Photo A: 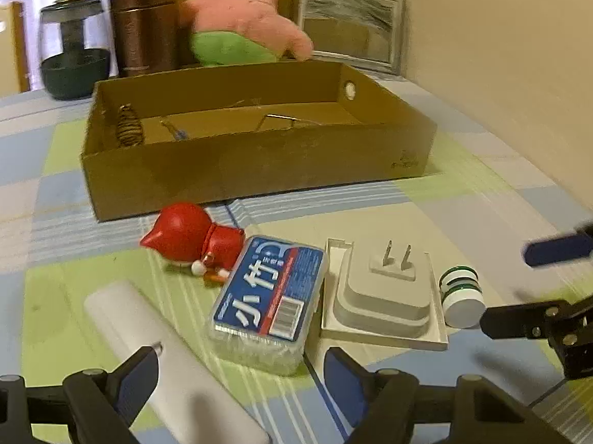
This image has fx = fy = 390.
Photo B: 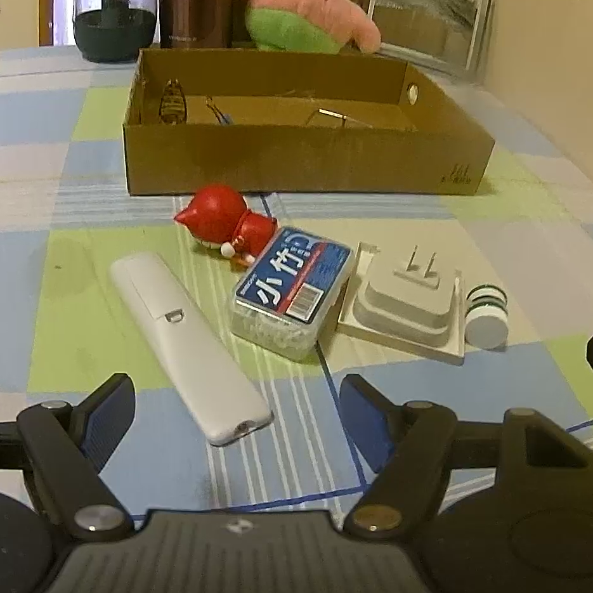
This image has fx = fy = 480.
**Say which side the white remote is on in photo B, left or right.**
left

